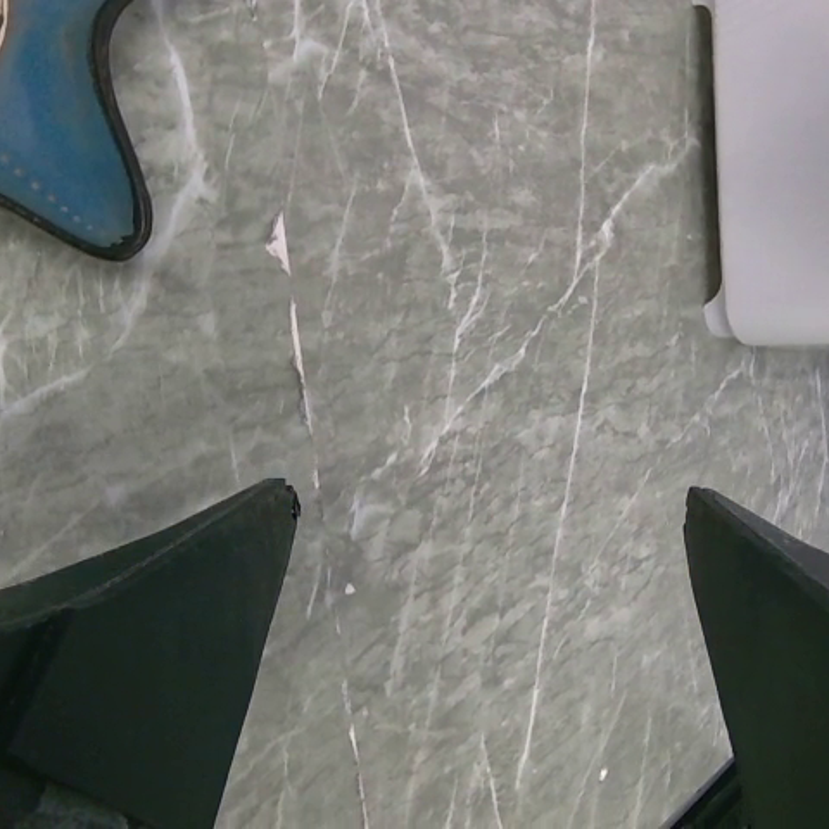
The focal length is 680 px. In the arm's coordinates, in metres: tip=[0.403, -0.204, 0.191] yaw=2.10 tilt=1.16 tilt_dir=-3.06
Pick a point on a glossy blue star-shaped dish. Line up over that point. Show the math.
Glossy blue star-shaped dish: at (47, 145)
Spot straight below the gripper: (204, 487)
Offset right in the picture ≈ -0.066 m
Offset up in the picture ≈ 0.113 m
Picture right, in the arm's axes = (cos(yaw), sin(yaw)) = (cos(2.10), sin(2.10)) = (-0.505, 0.863)
Picture up, in the arm's axes = (-sin(yaw), cos(yaw)) = (-0.863, -0.505)
Move = offset right * picture right + offset up * picture up = -0.066 * (-0.505, 0.863) + 0.113 * (-0.863, -0.505) = (-0.064, -0.114) m
Goal = tip + move = (0.403, -0.204) + (-0.064, -0.114) = (0.339, -0.318) m
Length of the move = sqrt((-0.064)^2 + (-0.114)^2) = 0.131 m
Already lined up (within 0.02 m)? 0.131 >= 0.02, so no
